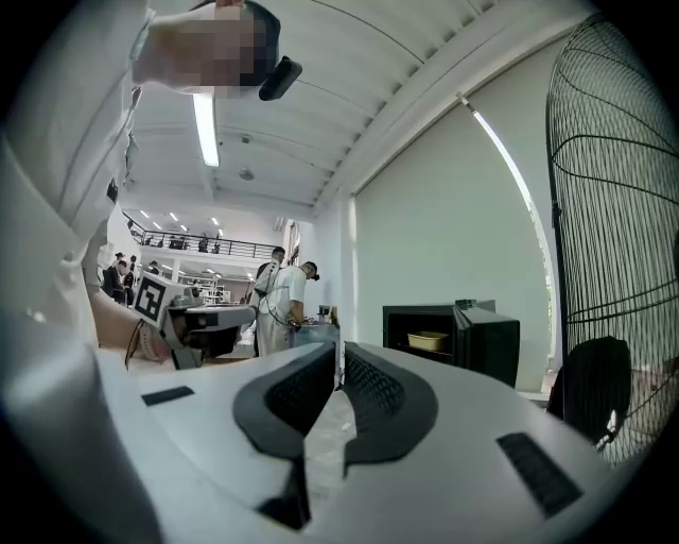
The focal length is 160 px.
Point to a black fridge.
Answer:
[487, 341]

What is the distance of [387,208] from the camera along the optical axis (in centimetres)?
155.5

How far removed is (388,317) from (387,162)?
164.3cm

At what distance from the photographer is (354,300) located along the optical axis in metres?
1.90

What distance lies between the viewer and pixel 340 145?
1.66 meters

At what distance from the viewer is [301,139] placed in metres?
1.57

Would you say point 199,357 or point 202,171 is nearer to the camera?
point 199,357

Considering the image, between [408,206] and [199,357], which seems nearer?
[199,357]

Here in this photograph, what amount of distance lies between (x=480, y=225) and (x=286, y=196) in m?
2.79

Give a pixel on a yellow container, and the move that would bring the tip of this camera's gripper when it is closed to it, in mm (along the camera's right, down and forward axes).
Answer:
[429,341], offset (352, 227, 426)

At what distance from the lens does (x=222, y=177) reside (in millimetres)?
2006

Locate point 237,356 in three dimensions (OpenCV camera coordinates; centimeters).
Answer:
(-151.7, 131.6, 197.4)

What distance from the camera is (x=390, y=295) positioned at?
57.29 inches

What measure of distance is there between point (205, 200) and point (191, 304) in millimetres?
3076

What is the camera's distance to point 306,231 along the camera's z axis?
3.55 metres

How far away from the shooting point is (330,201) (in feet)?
7.86

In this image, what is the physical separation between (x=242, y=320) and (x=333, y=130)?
203.9 cm

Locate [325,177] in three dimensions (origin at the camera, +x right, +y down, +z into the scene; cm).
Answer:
(-20.9, -138.1, 225.4)
